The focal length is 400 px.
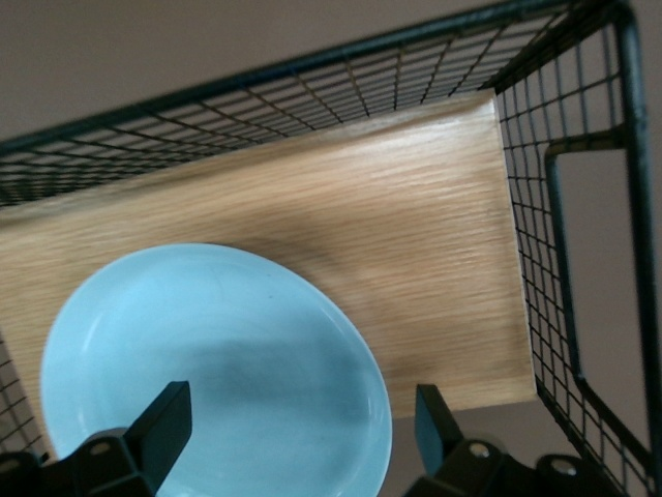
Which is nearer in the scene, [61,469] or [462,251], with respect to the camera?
[61,469]

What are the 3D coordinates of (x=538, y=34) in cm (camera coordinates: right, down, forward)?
(5.7, -6.0, 11.1)

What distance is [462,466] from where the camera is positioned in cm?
9.9

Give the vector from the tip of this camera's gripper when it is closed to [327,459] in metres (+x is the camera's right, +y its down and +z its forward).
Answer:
(0.008, 0.051, 0.047)

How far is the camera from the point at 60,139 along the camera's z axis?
10.7 centimetres

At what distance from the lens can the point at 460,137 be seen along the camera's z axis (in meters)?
0.18

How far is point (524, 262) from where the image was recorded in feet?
0.64

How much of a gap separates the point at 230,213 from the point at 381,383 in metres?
0.11

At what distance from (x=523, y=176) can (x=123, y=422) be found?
243mm

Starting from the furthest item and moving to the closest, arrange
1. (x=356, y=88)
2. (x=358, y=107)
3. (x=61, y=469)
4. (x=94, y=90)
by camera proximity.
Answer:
(x=94, y=90) → (x=358, y=107) → (x=356, y=88) → (x=61, y=469)

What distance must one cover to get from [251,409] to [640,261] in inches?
7.38

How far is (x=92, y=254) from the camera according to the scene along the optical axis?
215mm

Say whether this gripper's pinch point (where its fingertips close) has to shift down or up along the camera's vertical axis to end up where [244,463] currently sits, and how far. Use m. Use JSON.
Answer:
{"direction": "down", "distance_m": 0.059}

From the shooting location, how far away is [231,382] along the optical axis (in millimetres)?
214

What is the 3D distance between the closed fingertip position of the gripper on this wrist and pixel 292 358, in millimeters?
43

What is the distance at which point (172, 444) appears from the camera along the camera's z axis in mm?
133

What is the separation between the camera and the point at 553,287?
0.16 m

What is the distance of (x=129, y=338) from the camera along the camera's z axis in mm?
214

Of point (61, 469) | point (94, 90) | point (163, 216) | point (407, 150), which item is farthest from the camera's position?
point (94, 90)

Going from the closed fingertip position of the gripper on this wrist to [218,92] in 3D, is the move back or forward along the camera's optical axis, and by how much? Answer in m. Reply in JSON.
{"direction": "back", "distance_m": 0.064}

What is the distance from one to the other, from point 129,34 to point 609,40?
1.230ft

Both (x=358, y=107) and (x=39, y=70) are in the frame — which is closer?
(x=358, y=107)

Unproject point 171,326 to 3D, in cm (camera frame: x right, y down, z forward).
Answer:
(-8.6, 4.0, 21.1)

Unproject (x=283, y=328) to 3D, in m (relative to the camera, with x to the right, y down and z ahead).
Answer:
(-0.025, 0.040, 0.202)

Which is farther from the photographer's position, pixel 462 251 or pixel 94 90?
pixel 94 90

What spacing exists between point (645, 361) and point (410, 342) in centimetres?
11.1
